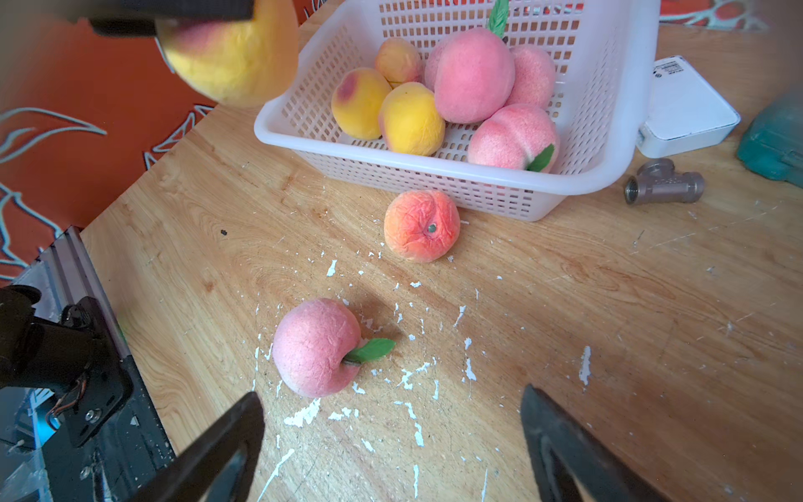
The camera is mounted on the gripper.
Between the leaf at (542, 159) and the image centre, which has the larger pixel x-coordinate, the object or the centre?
the object
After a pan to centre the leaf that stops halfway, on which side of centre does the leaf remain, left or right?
right
